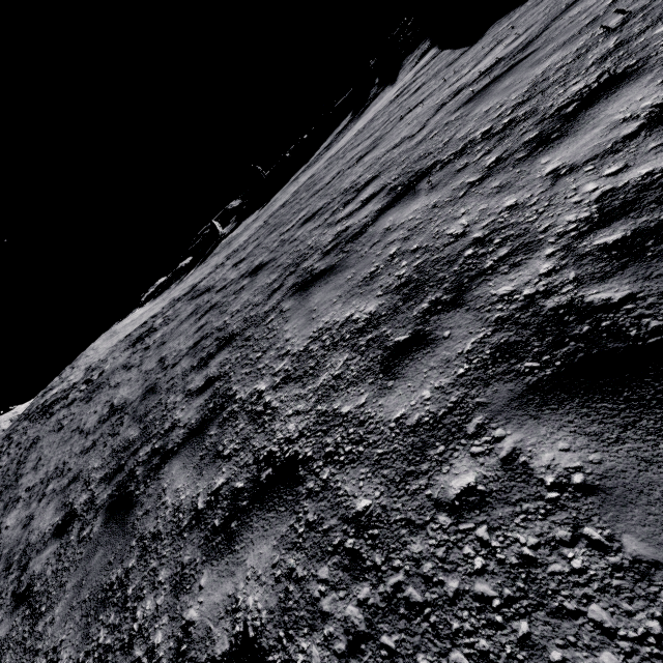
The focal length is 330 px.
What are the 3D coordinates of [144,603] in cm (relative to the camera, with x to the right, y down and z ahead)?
(-151, 220, 269)

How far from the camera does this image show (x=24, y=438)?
17141 millimetres

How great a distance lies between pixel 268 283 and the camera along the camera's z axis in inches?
269

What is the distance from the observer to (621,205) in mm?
1868

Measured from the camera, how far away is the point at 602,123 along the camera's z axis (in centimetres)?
250

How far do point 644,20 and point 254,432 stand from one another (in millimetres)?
5354

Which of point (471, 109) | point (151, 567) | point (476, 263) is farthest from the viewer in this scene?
point (471, 109)

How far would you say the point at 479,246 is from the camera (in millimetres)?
2564

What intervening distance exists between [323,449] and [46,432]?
18.3 metres

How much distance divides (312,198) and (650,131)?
934 centimetres

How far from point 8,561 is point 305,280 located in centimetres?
841

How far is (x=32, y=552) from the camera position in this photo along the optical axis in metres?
6.07

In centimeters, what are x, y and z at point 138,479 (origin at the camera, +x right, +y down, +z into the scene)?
(-276, 211, 473)

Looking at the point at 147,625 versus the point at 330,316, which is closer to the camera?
the point at 147,625

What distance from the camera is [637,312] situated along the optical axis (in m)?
1.44

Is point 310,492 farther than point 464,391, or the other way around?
point 310,492

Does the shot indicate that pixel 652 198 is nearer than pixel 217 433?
Yes

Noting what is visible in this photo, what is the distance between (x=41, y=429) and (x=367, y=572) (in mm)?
20554

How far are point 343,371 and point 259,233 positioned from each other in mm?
13849

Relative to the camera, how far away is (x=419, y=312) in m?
2.56

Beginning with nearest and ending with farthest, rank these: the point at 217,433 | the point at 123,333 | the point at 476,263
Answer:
the point at 476,263, the point at 217,433, the point at 123,333

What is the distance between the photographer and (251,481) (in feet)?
8.82

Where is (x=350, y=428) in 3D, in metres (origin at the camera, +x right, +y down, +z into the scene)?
(0.13, 0.66, 2.26)
